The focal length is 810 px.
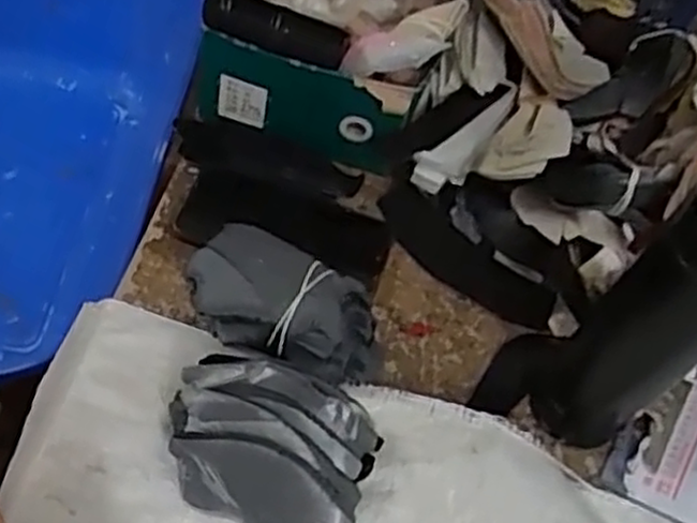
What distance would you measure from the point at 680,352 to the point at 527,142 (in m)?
0.24

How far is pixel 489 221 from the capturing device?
2.193 feet

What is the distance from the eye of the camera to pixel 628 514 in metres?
0.56

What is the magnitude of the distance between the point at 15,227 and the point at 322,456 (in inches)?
22.17

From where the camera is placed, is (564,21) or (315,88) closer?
(315,88)

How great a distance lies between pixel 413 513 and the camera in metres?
0.52

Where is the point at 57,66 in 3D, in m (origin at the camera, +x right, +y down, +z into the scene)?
(-0.378, -0.253, 1.024)

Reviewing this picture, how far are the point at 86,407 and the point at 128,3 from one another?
604mm

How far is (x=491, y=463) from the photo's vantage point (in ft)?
1.74

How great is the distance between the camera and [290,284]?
0.55 meters

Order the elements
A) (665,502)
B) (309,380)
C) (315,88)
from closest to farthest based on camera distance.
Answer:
1. (309,380)
2. (665,502)
3. (315,88)

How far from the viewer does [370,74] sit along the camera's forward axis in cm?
63.9

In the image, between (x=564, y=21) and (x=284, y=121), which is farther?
(x=564, y=21)

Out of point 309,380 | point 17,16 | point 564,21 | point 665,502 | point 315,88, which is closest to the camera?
point 309,380

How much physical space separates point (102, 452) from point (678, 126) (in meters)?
0.51

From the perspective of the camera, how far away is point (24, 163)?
0.94 metres

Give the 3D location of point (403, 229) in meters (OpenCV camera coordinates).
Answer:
(0.043, -0.025, 0.664)

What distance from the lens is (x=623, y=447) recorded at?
0.58 m

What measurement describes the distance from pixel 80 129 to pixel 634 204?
2.241ft

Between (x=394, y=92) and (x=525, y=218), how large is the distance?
0.497 feet

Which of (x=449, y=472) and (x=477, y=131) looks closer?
(x=449, y=472)

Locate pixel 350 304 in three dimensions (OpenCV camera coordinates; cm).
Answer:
(0.0, 3.0, 54.8)

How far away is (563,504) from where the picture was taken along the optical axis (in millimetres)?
516
